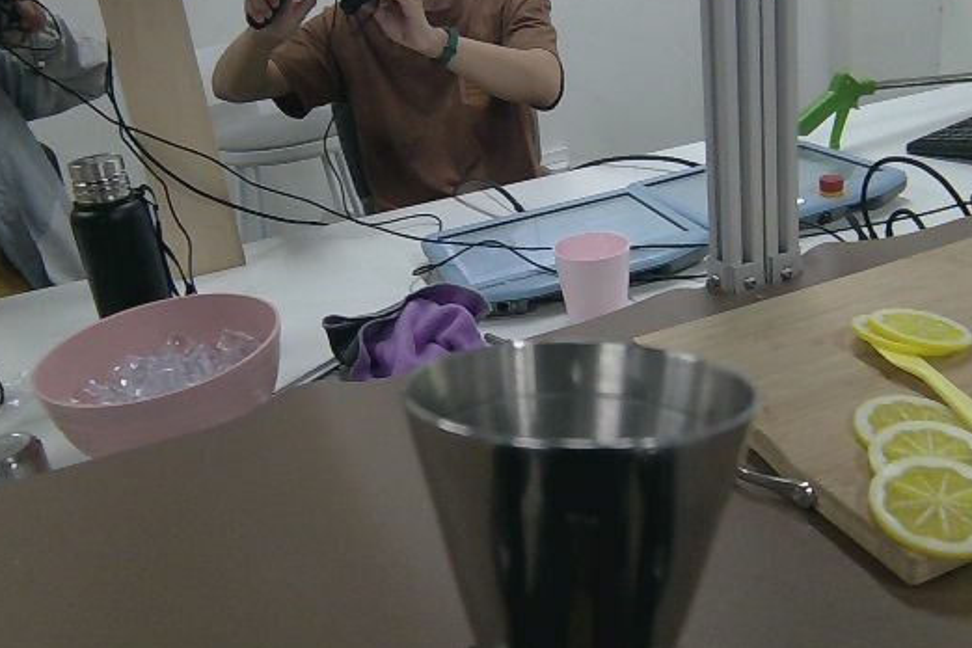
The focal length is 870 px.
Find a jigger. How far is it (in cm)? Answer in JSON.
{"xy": [580, 459], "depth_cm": 13.5}
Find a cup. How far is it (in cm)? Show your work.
Location: (593, 257)
Opposite edges: (559, 277), (628, 277)
Apparent size = 628 - 559 = 69 px
Real size ≈ 6.6 cm
Depth = focal length × real size / apparent size = 870 × 6.6 / 69 = 83.2 cm
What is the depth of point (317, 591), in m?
0.411
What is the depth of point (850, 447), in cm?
43.9
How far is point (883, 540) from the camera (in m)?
0.380
